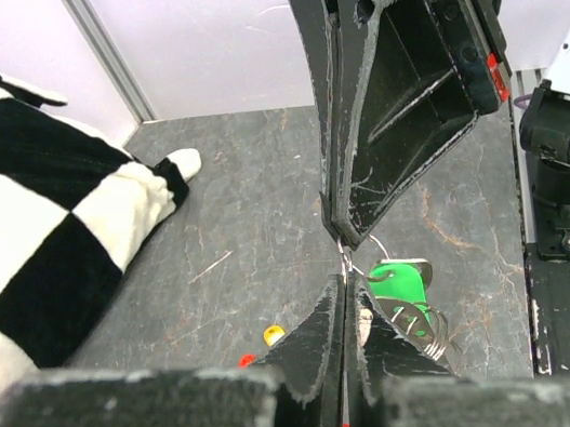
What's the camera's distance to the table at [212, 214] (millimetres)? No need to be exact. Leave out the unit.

713

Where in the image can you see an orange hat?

No orange hat in this image

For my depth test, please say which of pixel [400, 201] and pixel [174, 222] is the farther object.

pixel [174, 222]

